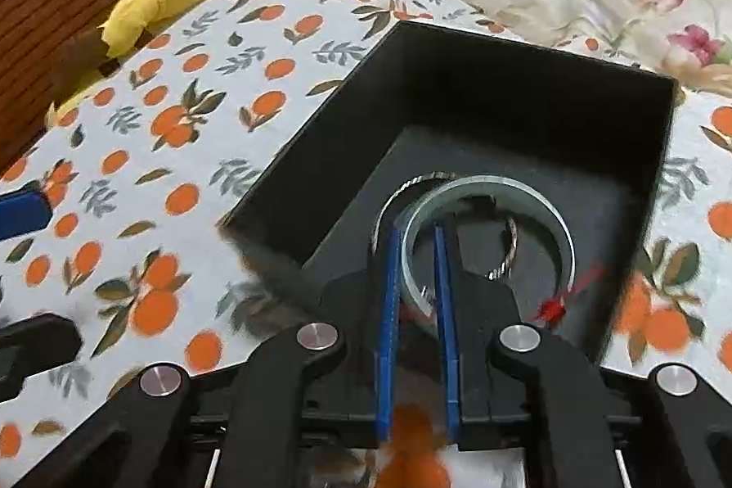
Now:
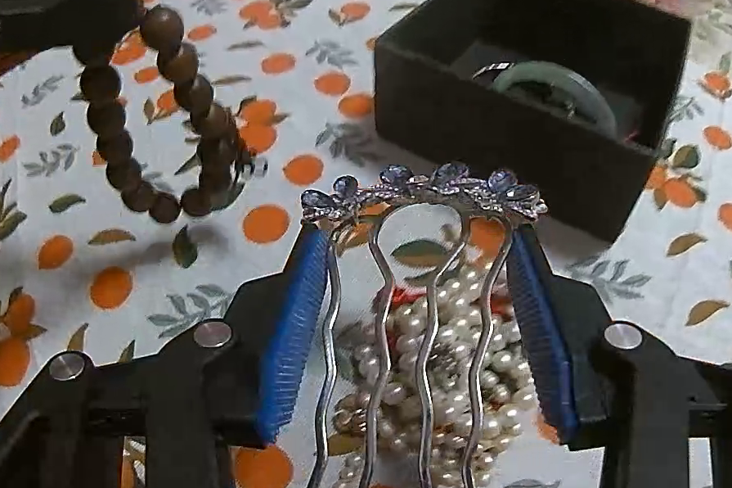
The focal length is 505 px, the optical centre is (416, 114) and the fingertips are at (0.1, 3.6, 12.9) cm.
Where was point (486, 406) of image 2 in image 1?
out of view
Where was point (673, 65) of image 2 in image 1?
[657, 138]
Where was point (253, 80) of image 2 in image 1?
[158, 227]
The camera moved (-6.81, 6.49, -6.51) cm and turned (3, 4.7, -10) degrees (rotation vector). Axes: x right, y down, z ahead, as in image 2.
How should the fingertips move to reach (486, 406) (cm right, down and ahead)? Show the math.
Same point in image 1: out of view, so can't triangulate
Depth by eye ≈ 14.5 cm
Right of the camera ≈ 2.3 cm
Down from the camera ≈ 9.6 cm
From the fingertips = (right, down, depth) - fingertips = (2.3, 9.6, 14.5) - (0.1, 3.6, 12.9) = (2.2, 6.0, 1.6) cm
Between the fingers? no
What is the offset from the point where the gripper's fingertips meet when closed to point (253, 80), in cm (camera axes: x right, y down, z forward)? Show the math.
Same point in image 1: (158, 227)
Lens distortion: too large to triangulate
Depth by eye ≈ 28.6 cm
Right of the camera ≈ -9.6 cm
Down from the camera ≈ -2.0 cm
From the fingertips = (right, down, depth) - fingertips = (-9.6, -2.0, 28.6) - (0.1, 3.6, 12.9) = (-9.7, -5.6, 15.7) cm
Between the fingers? no
